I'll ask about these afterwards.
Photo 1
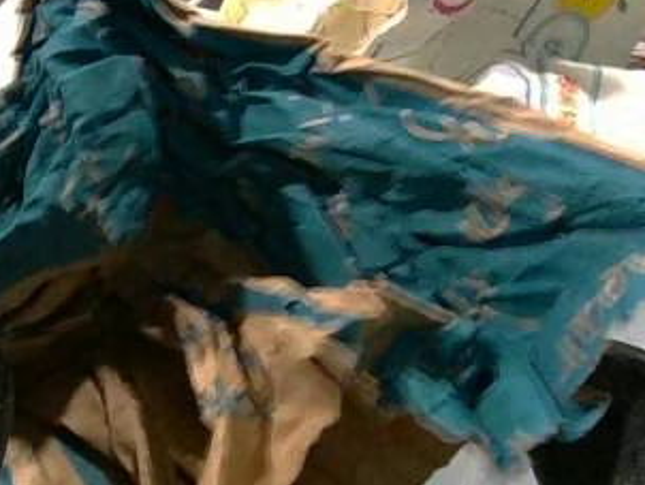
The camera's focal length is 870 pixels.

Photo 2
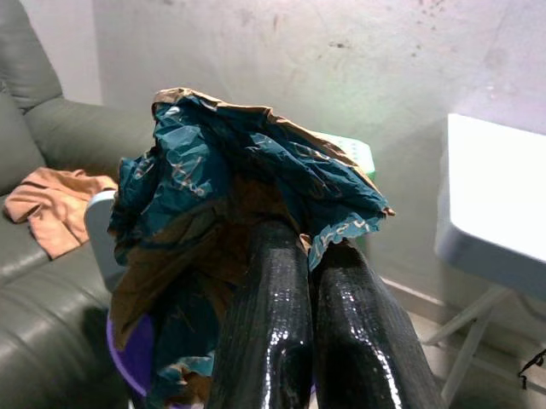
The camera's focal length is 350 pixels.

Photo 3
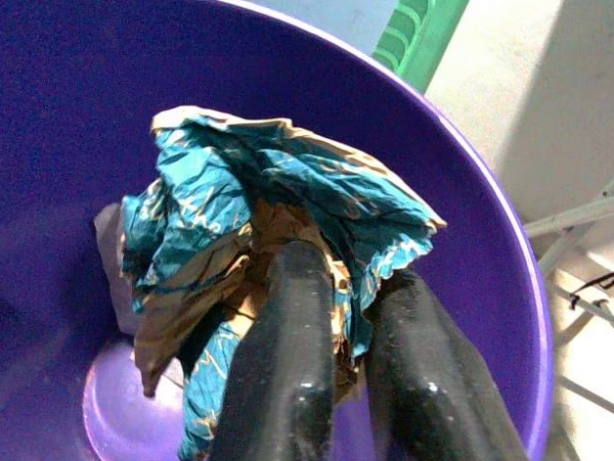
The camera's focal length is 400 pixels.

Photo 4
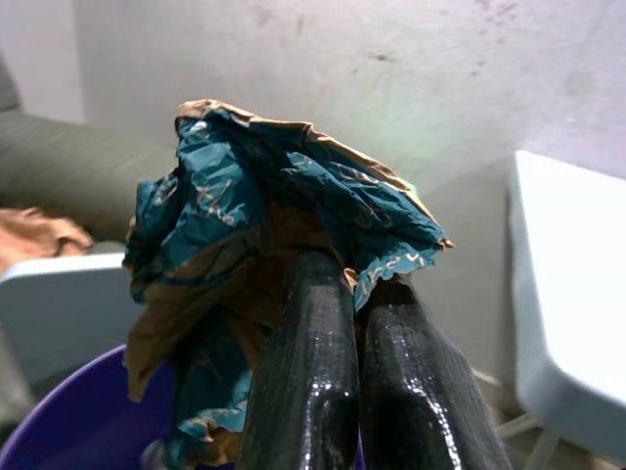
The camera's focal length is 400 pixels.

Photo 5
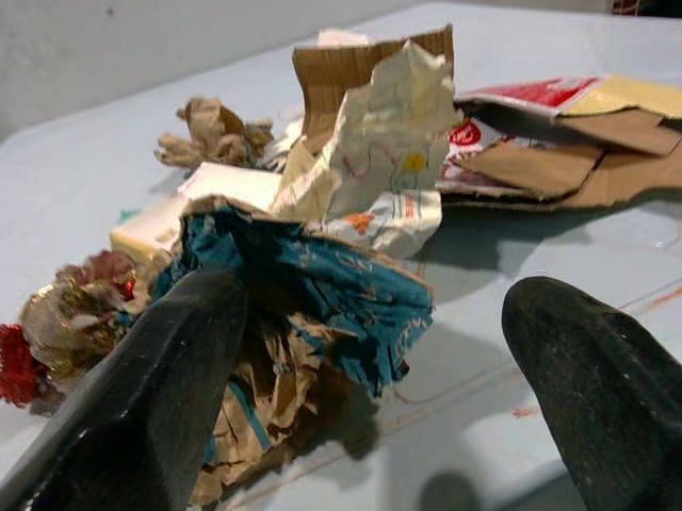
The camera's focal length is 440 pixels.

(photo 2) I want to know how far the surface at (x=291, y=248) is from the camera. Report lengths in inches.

Roughly 3.0 inches.

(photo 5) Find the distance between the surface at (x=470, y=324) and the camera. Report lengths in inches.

Roughly 6.7 inches.

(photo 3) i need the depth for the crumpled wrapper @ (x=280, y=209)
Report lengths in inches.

Roughly 4.6 inches.

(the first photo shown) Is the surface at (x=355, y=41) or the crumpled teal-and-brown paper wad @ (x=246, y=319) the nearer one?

The crumpled teal-and-brown paper wad @ (x=246, y=319).

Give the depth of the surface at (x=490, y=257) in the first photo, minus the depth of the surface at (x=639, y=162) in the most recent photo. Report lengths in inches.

-5.1 inches.

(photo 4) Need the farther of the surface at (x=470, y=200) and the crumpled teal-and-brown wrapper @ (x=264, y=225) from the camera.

The surface at (x=470, y=200).

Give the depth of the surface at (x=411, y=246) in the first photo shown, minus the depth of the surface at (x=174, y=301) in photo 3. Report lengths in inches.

-1.3 inches.

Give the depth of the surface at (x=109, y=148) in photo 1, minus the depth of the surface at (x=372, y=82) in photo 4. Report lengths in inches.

-33.1 inches.

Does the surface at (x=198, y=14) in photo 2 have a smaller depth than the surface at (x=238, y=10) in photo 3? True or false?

False.

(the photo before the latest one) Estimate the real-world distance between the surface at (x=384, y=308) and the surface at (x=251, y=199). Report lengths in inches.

Roughly 2.2 inches.

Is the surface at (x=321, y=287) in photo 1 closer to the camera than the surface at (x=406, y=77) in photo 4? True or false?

True.

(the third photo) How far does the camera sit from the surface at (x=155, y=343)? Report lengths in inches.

Roughly 5.2 inches.

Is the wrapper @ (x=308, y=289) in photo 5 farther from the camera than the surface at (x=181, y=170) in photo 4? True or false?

True.

